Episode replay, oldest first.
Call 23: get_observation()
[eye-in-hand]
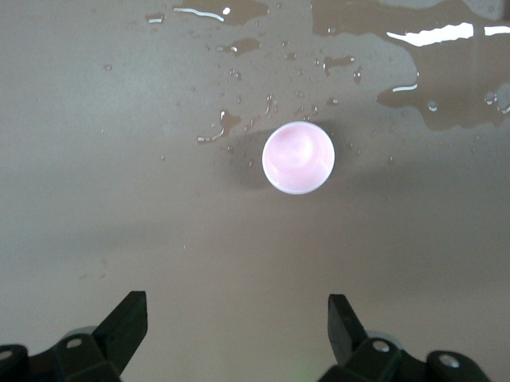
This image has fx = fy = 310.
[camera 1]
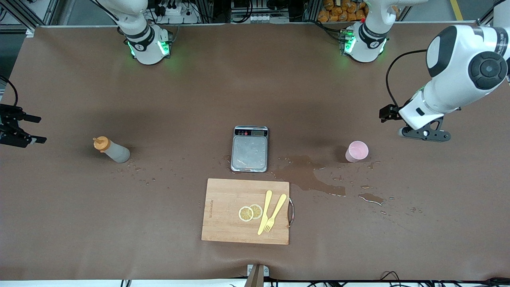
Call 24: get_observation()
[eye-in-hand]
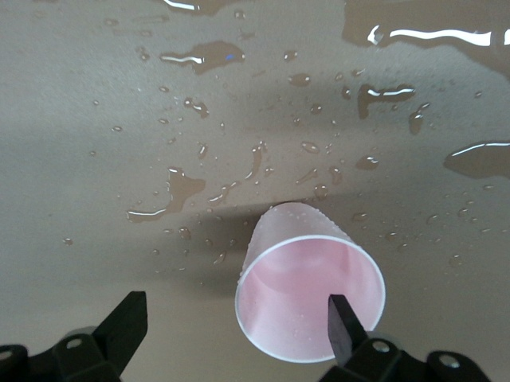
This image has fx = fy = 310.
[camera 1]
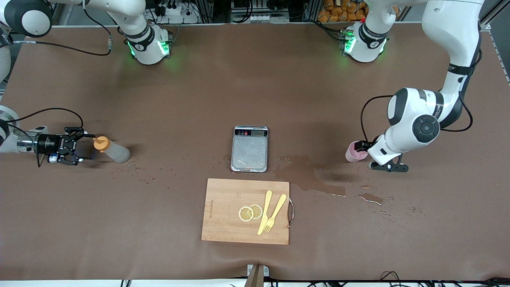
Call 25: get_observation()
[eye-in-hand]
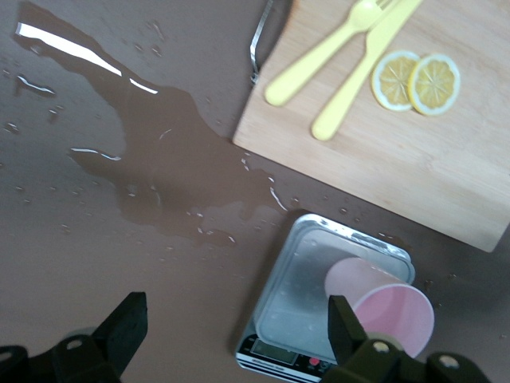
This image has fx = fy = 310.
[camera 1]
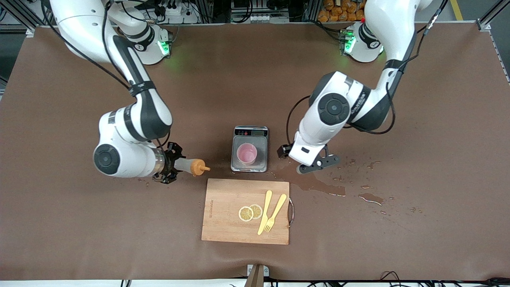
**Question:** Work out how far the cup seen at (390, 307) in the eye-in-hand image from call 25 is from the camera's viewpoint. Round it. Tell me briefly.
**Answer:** 29 centimeters, roughly.

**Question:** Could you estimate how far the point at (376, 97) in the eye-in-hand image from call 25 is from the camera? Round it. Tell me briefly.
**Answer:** Around 31 centimeters.

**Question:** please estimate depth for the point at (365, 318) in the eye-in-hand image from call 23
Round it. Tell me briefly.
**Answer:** About 49 centimeters from the camera.

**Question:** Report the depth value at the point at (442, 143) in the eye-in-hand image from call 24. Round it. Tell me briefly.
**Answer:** Close to 22 centimeters.

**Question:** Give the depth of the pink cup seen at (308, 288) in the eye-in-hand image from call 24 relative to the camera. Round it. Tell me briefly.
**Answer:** Maybe 22 centimeters.

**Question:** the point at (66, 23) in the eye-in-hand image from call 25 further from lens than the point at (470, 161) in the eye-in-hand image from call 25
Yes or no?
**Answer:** no

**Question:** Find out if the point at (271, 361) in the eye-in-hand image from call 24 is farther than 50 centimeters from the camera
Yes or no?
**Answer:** no

